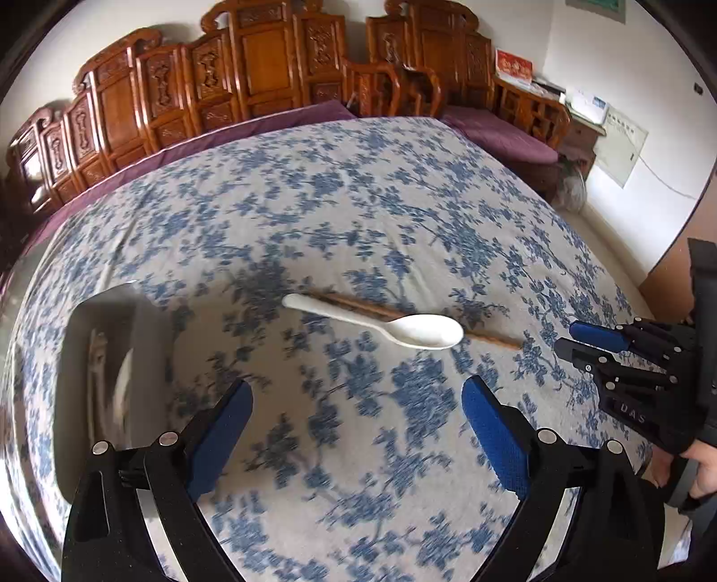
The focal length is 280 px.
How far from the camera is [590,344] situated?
163 mm

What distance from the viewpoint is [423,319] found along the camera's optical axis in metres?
0.227

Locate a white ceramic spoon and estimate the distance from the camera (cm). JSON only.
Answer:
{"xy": [381, 324], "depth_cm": 23.4}

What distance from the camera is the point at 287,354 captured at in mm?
221

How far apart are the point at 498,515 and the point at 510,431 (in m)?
0.151

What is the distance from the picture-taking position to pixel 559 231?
333 millimetres

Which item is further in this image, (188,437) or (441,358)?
(441,358)

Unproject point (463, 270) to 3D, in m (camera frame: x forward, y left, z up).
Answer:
(0.277, -0.112, 0.036)

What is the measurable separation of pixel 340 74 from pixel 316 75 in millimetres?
104

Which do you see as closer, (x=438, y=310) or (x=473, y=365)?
(x=473, y=365)

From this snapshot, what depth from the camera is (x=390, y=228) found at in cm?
31.2

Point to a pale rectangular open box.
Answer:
(112, 358)

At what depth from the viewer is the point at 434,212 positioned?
1.094 ft

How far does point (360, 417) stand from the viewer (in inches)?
7.63

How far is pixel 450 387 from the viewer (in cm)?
20.6

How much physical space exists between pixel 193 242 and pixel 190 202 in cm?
11.1

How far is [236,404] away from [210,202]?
364 mm

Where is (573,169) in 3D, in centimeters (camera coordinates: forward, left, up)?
(108.4, -125.1, 78.6)

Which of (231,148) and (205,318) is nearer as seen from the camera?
(205,318)
